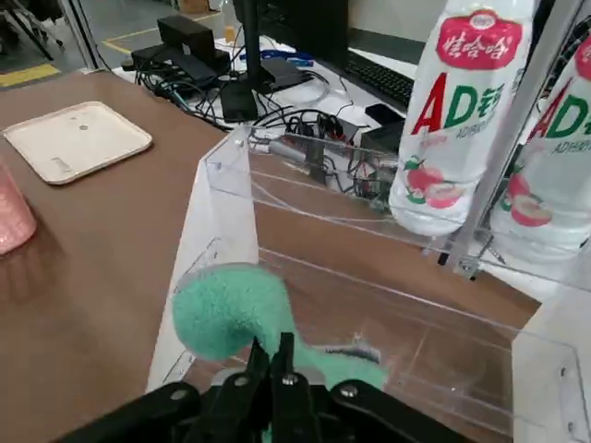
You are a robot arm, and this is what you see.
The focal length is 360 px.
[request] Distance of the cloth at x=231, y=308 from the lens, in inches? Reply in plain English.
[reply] The cloth at x=231, y=308 sits 5.9 inches from the camera.
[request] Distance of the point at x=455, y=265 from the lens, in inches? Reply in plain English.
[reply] The point at x=455, y=265 sits 19.4 inches from the camera.
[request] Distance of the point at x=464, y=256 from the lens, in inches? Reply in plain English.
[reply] The point at x=464, y=256 sits 11.2 inches from the camera.
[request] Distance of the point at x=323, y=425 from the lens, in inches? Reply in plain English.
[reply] The point at x=323, y=425 sits 3.8 inches from the camera.
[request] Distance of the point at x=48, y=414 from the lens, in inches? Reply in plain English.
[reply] The point at x=48, y=414 sits 14.4 inches from the camera.
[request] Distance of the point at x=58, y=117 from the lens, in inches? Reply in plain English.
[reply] The point at x=58, y=117 sits 33.0 inches from the camera.
